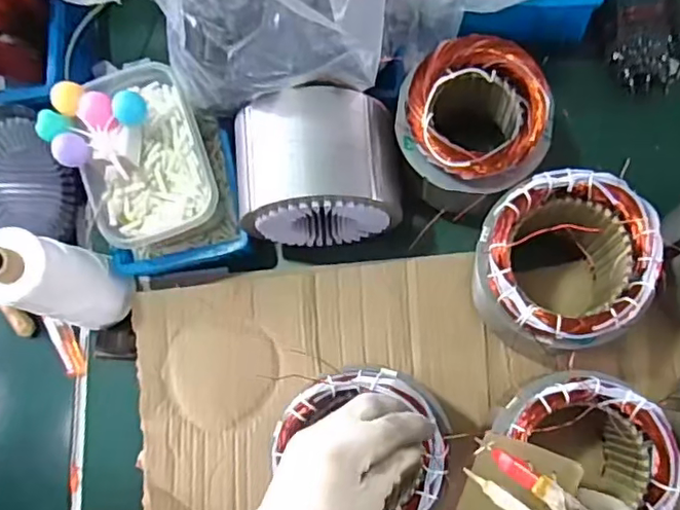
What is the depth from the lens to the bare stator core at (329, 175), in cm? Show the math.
Edges: (235, 167), (400, 167)
Actual size across the line of sight ≈ 16.4 cm
Size in the image = 400 − 235 = 165 px
Focal length ≈ 590 px
Distance from the camera = focal length × actual size ÷ size in the image = 590 × 16.4 ÷ 165 = 58.6 cm
